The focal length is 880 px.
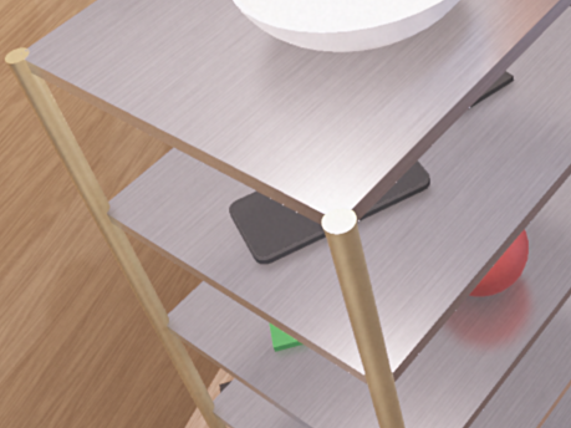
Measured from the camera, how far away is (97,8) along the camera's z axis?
62.5cm

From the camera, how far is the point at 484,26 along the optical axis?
0.517 meters

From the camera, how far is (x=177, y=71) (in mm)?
552

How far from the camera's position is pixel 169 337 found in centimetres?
82.6

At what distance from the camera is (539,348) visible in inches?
34.85

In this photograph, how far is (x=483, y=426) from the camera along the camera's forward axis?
33.15 inches

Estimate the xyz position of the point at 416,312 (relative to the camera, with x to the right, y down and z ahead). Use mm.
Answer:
(86, 65, 575)

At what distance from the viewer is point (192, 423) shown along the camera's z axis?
1115 mm

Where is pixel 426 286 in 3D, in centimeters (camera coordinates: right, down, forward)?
(9.5, 4.9, 58.8)

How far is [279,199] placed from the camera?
468 millimetres

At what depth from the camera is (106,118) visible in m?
1.207
